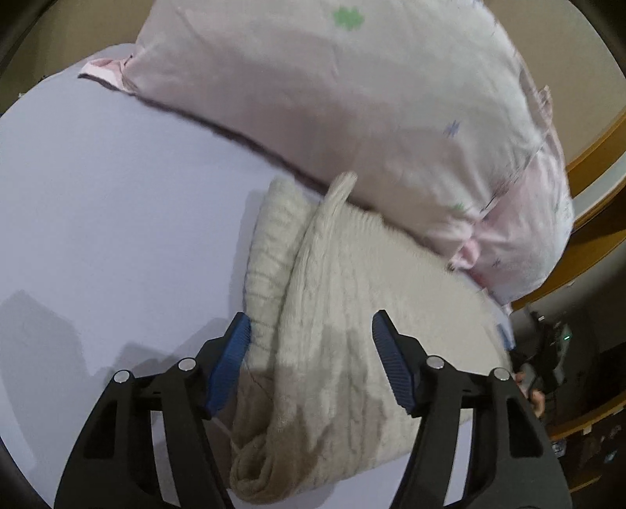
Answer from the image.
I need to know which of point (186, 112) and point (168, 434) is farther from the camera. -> I'd go with point (186, 112).
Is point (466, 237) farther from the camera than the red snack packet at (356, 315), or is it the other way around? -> I can't see the red snack packet here.
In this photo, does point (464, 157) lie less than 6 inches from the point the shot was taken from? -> no
